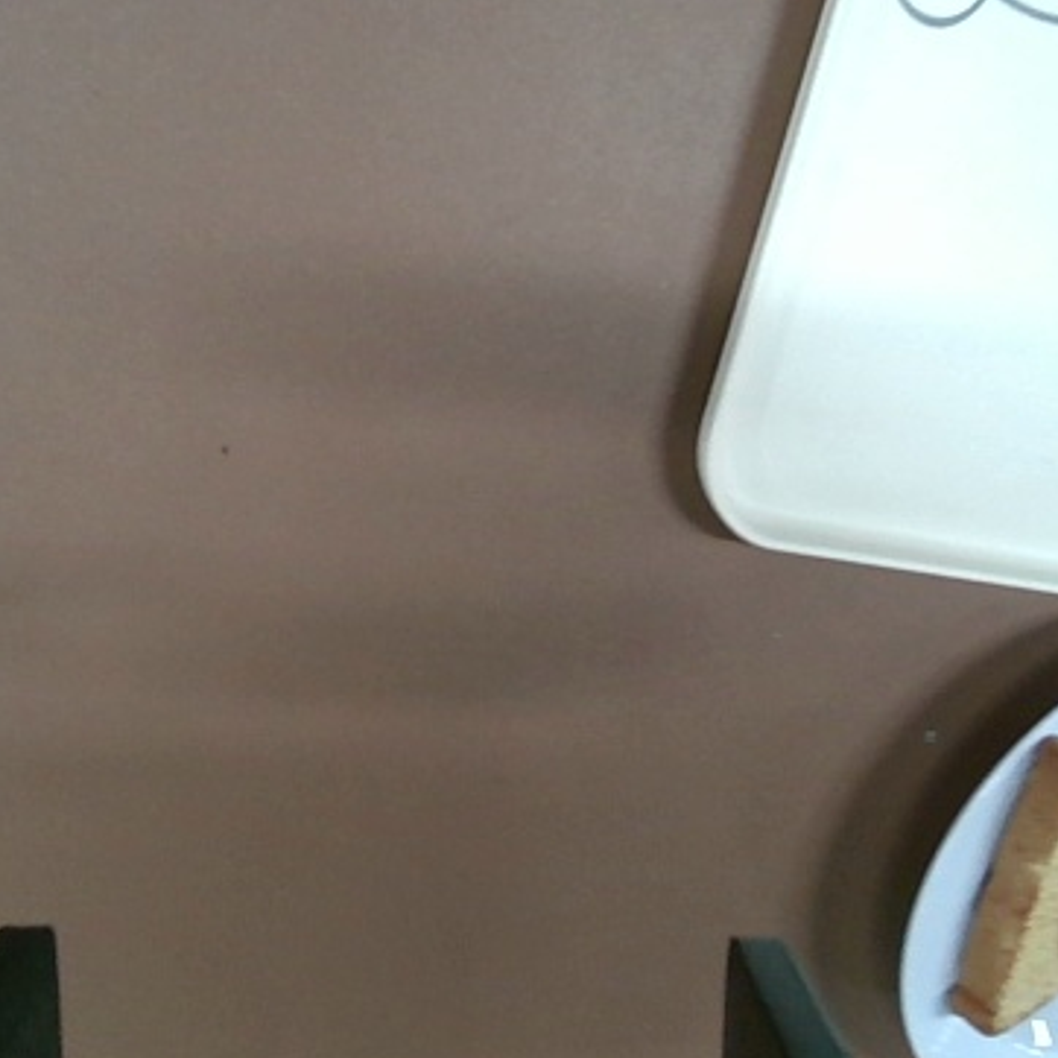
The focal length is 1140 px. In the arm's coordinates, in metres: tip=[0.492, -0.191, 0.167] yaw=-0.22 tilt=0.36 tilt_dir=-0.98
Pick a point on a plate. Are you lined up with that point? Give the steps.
Plate: pixel (1041, 1024)
Where the gripper would land: (267, 602)
Offset right in the picture ≈ 0.286 m
Offset up in the picture ≈ -0.208 m
Picture right, in the arm's axes = (cos(yaw), sin(yaw)) = (cos(-0.22), sin(-0.22)) = (0.976, -0.218)
Picture up, in the arm's axes = (-sin(yaw), cos(yaw)) = (0.218, 0.976)
Move = offset right × picture right + offset up × picture up = 0.286 × (0.976, -0.218) + (-0.208) × (0.218, 0.976) = (0.234, -0.265) m
New position = tip + move = (0.492, -0.191) + (0.234, -0.265) = (0.726, -0.456) m
Distance to move = √(0.234² + (-0.265)²) = 0.354 m
Lined up (within 0.02 m)? 0.354 ≥ 0.02, so no
